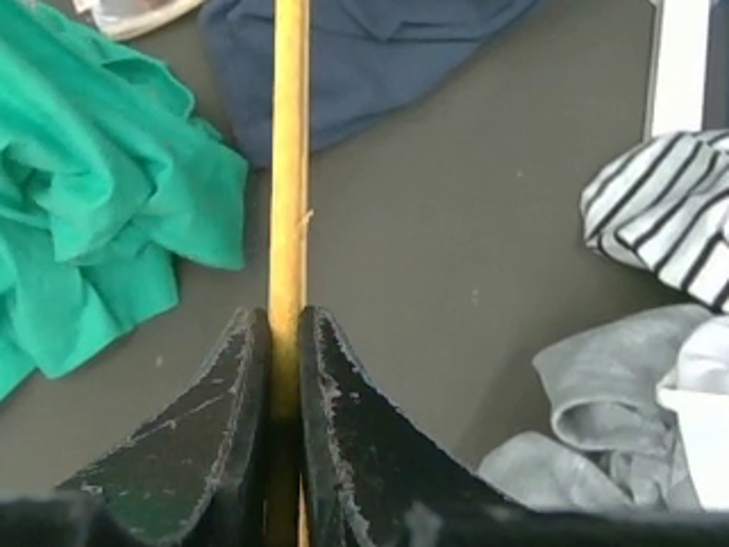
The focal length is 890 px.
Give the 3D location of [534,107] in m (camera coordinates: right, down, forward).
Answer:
(0.110, -0.108, 0.580)

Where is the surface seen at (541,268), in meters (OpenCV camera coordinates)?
(0.106, -0.003, 0.545)

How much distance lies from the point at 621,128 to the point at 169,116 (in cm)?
29.0

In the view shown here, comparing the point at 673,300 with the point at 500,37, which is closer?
the point at 673,300

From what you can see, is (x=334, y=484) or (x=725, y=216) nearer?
(x=334, y=484)

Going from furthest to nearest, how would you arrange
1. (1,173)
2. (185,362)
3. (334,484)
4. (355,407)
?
(185,362), (1,173), (355,407), (334,484)

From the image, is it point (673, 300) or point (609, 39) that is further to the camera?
point (609, 39)

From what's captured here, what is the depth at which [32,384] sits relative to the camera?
516 millimetres

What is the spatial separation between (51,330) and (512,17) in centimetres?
33.5

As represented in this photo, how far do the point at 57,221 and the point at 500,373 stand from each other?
261 millimetres

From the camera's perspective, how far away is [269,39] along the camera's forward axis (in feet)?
1.836

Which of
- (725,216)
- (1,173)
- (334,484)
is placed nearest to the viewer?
(334,484)

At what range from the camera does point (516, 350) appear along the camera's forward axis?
0.529m

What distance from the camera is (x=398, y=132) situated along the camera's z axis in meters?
0.572

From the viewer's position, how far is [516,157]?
0.568m

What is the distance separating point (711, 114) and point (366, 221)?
0.748 feet

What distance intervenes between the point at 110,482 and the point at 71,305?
43.3 centimetres

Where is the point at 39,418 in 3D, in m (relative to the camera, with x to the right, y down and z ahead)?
(-0.188, 0.084, 0.510)

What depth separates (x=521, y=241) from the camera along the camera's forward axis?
1.807ft

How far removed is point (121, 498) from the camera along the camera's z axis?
0.240 feet

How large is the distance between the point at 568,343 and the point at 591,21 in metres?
0.252

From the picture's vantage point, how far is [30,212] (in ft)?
1.458

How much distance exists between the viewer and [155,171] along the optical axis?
44.7 cm
